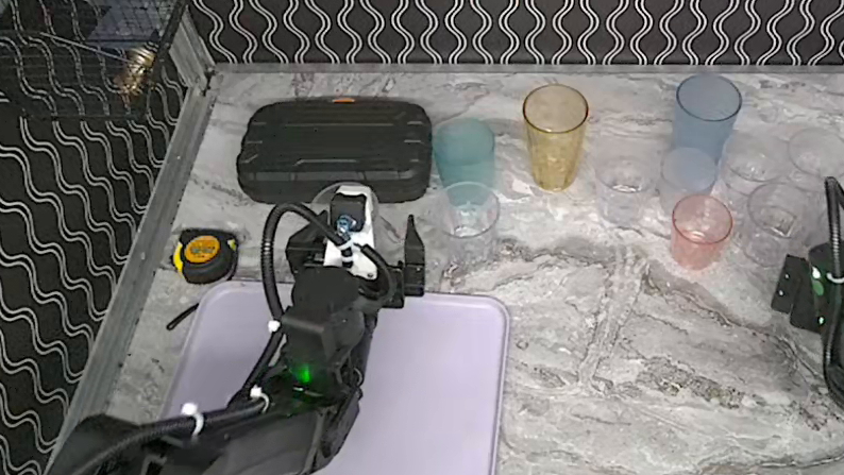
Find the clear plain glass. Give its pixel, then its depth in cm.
(627, 175), 107.5 cm
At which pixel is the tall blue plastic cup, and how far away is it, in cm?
(707, 105), 99.4 cm
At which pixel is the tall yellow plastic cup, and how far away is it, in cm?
(555, 119), 99.6 cm
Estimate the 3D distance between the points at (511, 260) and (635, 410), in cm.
24.4
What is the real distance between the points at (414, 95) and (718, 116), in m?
0.465
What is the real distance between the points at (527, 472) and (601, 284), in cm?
24.7
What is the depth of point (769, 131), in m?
1.161
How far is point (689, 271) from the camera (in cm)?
100.7
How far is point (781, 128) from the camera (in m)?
1.163
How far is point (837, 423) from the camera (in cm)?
88.9
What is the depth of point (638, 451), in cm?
86.7
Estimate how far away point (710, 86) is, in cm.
102.4
